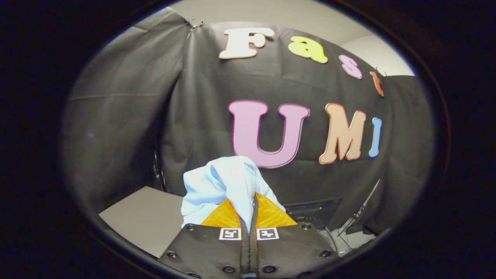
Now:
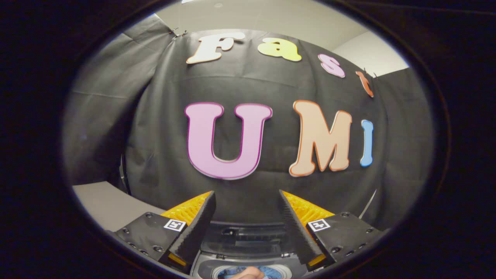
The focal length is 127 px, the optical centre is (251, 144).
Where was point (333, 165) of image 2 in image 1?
[349, 155]
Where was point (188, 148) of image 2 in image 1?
[233, 143]
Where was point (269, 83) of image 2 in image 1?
[304, 85]
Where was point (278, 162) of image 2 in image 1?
[309, 152]
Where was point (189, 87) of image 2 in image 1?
[228, 83]
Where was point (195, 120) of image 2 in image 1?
[241, 117]
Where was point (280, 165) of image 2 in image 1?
[311, 155]
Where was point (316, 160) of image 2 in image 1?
[338, 151]
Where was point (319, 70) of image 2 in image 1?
[341, 72]
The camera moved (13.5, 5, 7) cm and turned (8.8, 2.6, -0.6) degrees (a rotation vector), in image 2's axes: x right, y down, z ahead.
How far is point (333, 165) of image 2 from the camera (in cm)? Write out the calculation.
In image 1: (349, 155)
Lens distortion: too large to triangulate
Depth by eye ≈ 43.3 cm
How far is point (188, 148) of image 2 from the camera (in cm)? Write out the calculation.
In image 1: (233, 143)
Lens distortion: too large to triangulate
Depth by eye ≈ 41.8 cm
